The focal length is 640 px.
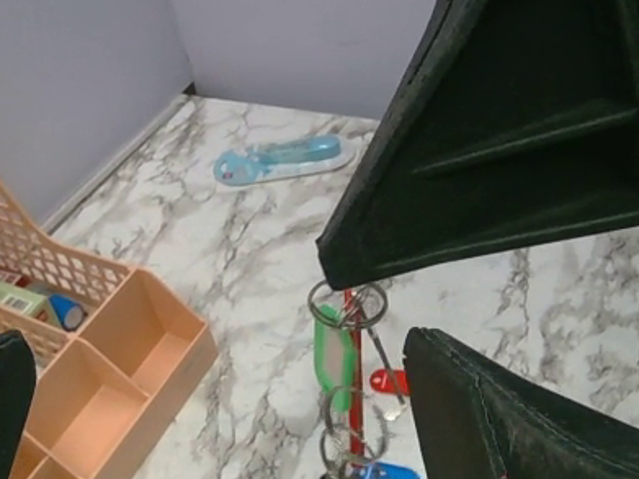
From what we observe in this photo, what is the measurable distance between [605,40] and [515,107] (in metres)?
0.022

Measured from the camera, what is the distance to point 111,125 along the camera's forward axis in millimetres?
832

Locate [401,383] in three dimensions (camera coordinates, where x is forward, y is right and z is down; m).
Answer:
(0.518, 0.064, 0.115)

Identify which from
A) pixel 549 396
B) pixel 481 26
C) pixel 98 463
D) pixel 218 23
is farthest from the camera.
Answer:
pixel 218 23

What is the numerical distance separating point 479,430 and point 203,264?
0.568 meters

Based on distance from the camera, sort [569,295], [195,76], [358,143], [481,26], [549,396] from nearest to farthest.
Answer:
[549,396]
[481,26]
[569,295]
[358,143]
[195,76]

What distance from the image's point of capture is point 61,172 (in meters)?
0.772

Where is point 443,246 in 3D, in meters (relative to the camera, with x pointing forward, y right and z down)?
(0.164, 0.031, 0.002)

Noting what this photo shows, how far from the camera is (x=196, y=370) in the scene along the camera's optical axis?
1.763ft

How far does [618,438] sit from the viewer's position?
3.36 inches

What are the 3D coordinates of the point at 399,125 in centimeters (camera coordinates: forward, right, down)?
(15.3, 1.8, -2.6)

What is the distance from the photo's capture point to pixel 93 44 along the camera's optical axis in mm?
780

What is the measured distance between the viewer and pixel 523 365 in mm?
523

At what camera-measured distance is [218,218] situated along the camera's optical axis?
27.85 inches

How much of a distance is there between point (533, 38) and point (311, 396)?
41.7cm

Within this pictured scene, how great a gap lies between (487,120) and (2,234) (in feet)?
1.911

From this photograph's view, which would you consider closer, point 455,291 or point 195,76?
point 455,291

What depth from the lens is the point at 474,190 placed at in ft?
0.523

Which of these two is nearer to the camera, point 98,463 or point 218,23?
point 98,463

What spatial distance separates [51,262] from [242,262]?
18.9 cm

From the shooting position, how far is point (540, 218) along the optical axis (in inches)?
6.24

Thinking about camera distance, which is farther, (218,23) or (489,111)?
(218,23)

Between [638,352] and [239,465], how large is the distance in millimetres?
321
